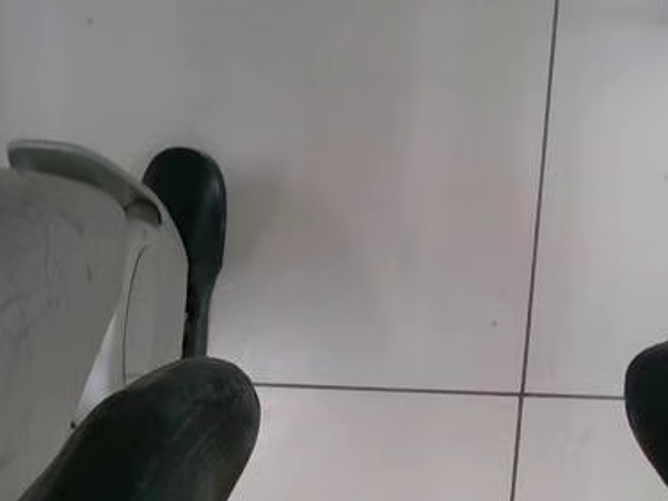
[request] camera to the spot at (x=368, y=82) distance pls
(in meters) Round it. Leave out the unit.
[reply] 0.61
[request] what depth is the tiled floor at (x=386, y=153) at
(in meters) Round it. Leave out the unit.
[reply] 0.62
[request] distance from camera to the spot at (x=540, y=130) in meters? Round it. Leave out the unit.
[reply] 0.62
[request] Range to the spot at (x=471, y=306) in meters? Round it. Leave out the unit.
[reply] 0.62
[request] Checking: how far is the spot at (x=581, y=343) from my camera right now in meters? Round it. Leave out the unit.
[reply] 0.63
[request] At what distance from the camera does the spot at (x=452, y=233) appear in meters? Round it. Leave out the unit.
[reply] 0.62
